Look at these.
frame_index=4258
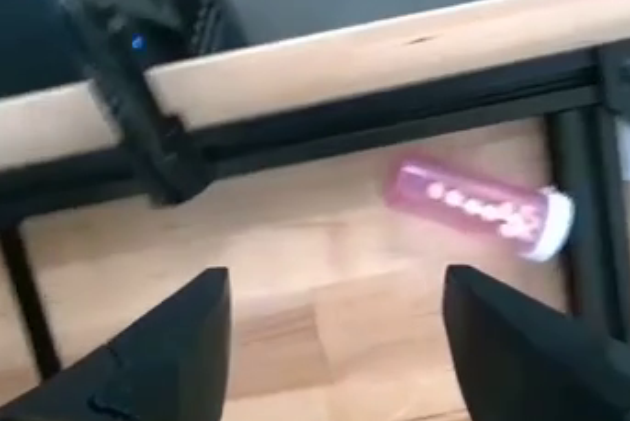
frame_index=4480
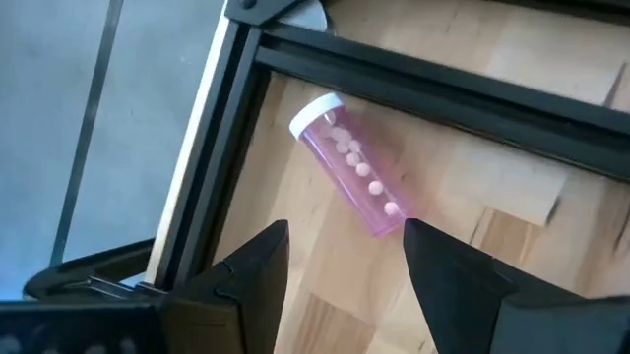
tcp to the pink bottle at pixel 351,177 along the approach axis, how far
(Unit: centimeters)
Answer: 4.3
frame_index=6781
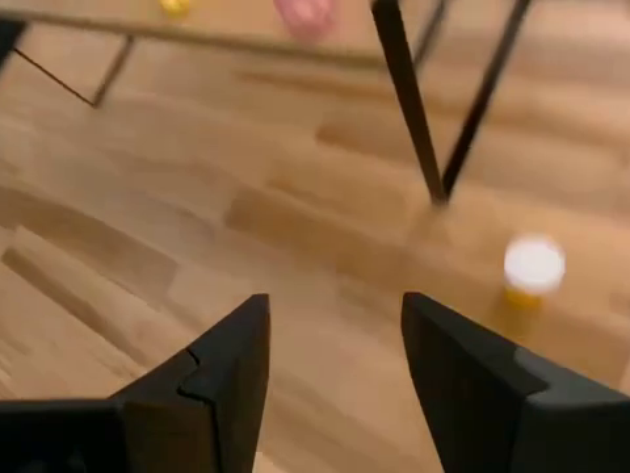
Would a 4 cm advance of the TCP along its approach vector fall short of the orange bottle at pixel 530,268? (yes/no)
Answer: Yes
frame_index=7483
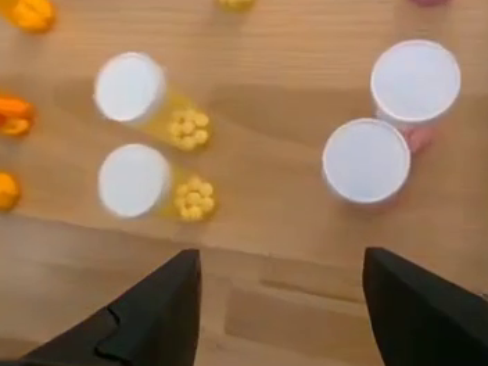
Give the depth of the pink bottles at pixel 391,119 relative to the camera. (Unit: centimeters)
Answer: 14.0
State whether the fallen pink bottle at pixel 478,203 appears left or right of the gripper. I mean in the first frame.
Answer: right
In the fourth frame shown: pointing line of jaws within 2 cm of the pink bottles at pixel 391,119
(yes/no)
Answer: No
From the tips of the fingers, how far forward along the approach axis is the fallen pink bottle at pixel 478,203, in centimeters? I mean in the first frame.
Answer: 12.1
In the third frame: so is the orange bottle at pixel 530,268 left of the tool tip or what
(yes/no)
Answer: No
